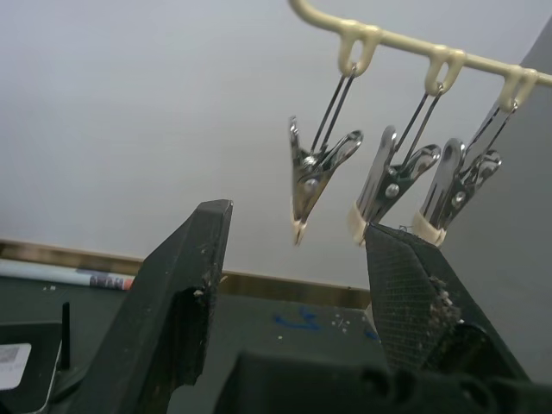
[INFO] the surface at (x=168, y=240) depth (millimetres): 78
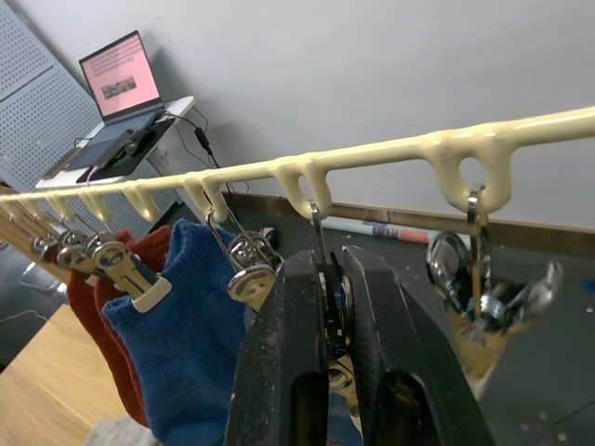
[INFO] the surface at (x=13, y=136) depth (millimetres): 1423
